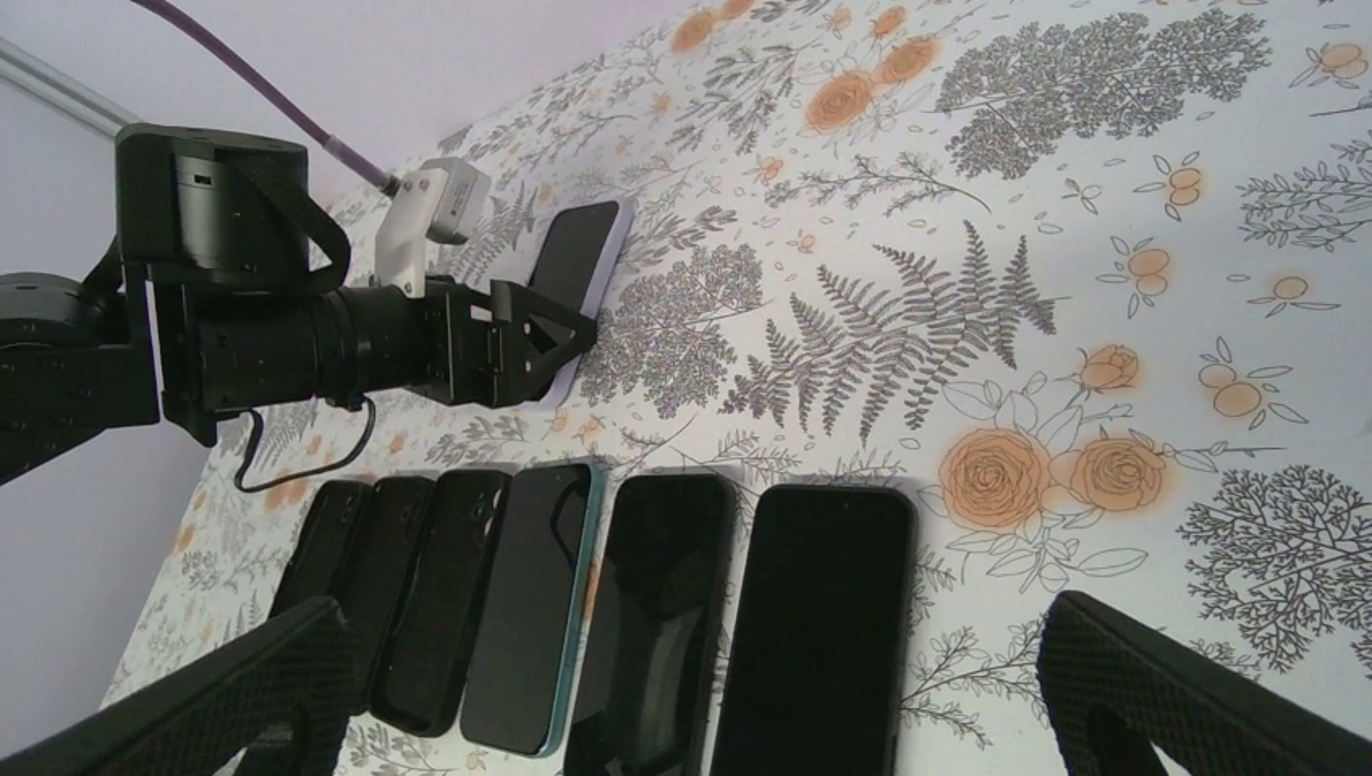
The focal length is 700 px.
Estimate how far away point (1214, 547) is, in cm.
21.2
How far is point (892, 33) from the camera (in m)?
0.388
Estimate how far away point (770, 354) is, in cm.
34.8
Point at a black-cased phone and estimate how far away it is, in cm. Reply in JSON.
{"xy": [664, 566], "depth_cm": 32.2}
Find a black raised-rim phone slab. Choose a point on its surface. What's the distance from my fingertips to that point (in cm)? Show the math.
Where the fingertips would meet: pixel (702, 641), depth ~ 9.5 cm
Black raised-rim phone slab: pixel (421, 671), depth ~ 40.2 cm
Forward = object depth - fingertip depth = 40.2 - 9.5 = 30.7 cm
Right of the fingertips ~ -15.8 cm
Down from the fingertips ~ 12.8 cm
Straight-line distance = sqrt(forward**2 + right**2 + down**2) = sqrt(30.7**2 + (-15.8)**2 + 12.8**2) = 36.8 cm
